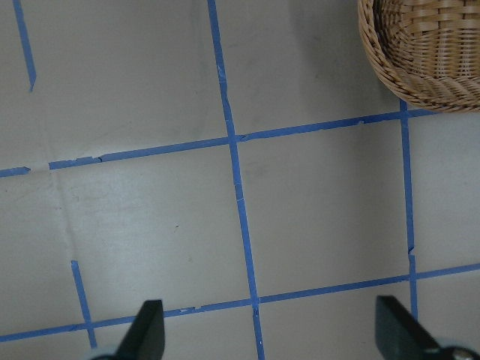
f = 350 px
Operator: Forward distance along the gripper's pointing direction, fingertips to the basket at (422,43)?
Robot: The basket at (422,43) is 309 mm ahead.
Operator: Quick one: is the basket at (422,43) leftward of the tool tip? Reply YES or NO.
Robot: NO.
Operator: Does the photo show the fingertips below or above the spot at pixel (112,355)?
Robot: The fingertips appear above the spot at pixel (112,355) in the photo.
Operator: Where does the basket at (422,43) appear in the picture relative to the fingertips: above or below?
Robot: In the picture, the basket at (422,43) is above the fingertips.
